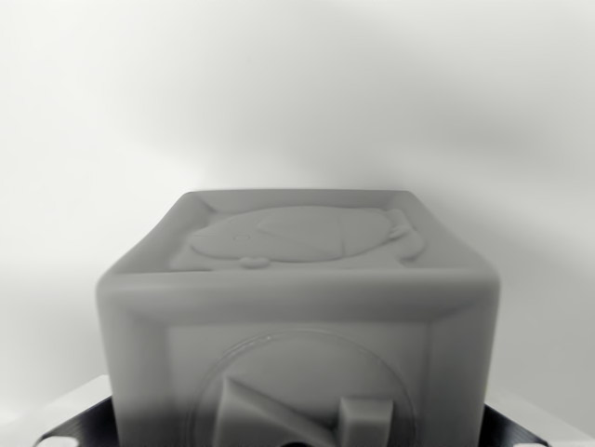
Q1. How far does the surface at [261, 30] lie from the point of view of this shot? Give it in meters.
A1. 0.103 meters

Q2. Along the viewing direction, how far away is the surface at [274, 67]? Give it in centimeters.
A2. 10.5 centimeters

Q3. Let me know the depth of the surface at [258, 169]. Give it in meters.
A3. 0.111 meters

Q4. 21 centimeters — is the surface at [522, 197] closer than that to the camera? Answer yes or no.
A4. yes

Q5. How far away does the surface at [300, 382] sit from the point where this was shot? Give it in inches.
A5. 2.8 inches

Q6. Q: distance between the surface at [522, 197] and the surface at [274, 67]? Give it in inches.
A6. 2.6 inches

